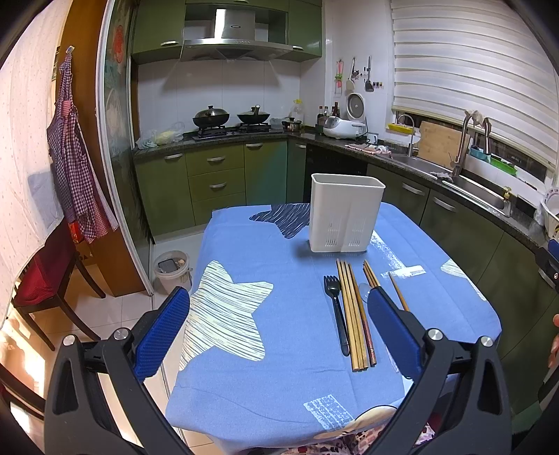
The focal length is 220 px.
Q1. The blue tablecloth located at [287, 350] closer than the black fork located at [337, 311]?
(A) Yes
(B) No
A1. (A) Yes

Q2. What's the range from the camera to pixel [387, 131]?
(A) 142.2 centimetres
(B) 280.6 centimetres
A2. (A) 142.2 centimetres

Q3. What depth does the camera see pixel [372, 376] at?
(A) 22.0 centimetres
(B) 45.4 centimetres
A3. (A) 22.0 centimetres

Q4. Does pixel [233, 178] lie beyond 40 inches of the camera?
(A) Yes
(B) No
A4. (A) Yes

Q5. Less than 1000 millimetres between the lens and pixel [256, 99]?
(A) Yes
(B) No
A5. (B) No

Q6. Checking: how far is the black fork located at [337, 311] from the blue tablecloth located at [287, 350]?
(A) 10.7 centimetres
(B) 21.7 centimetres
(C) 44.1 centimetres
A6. (A) 10.7 centimetres

